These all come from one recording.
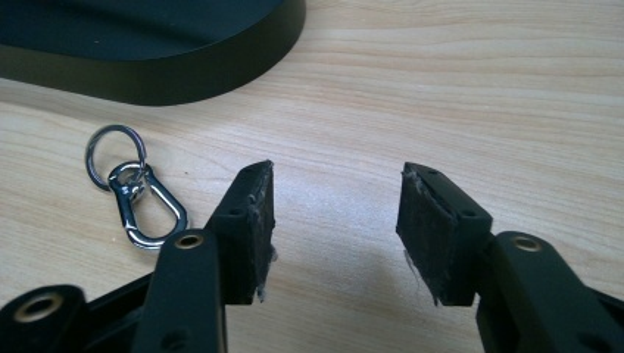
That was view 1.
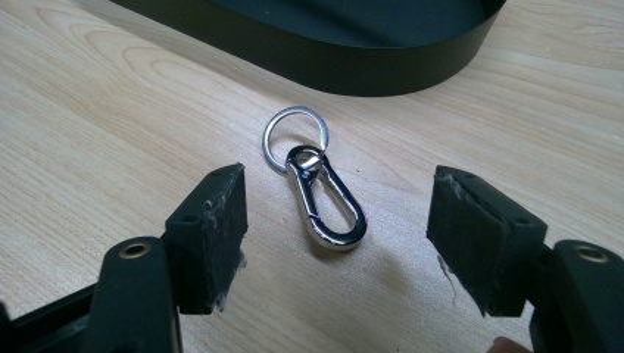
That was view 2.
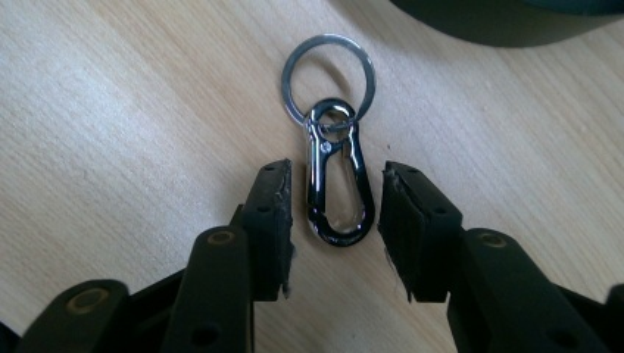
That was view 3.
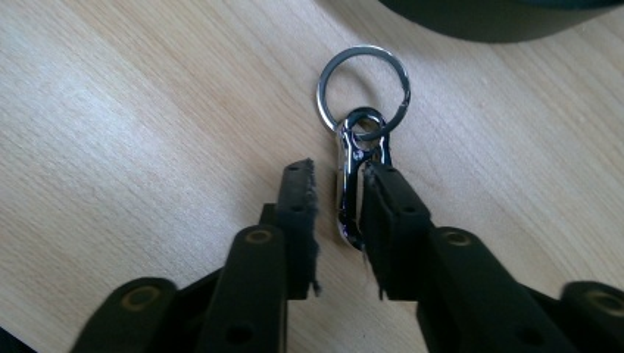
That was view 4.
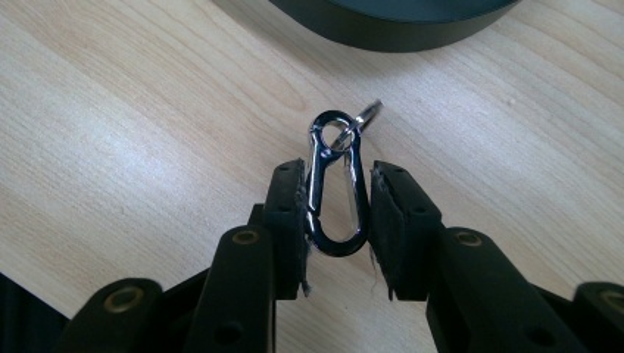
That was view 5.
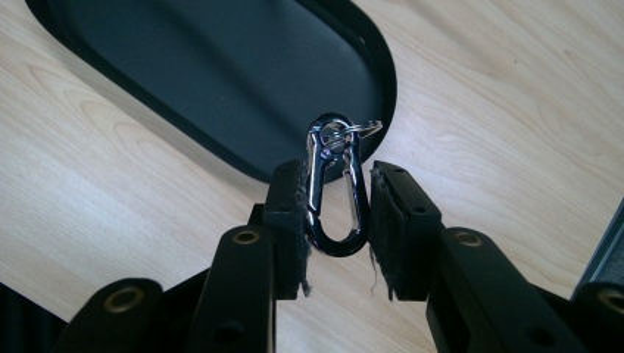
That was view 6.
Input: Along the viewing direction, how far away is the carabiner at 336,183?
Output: 26.4 centimetres.
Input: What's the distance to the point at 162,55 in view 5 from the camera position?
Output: 13.8 centimetres.
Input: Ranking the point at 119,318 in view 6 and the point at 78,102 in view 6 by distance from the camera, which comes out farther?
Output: The point at 78,102 in view 6.
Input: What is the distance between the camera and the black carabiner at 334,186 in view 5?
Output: 13.5 centimetres.
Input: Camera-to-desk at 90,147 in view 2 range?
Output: 14.7 centimetres.
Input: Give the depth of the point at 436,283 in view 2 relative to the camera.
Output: 11.8 centimetres.
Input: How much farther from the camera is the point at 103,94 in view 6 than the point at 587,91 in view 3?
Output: 12.6 centimetres.
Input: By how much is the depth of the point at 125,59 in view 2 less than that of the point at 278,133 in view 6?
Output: 8.4 centimetres.
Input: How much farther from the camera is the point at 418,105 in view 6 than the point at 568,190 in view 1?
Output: 14.2 centimetres.
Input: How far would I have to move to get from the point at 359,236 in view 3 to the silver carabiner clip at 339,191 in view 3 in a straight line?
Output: 1.6 centimetres.
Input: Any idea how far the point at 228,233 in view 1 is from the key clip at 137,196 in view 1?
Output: 8.6 centimetres.
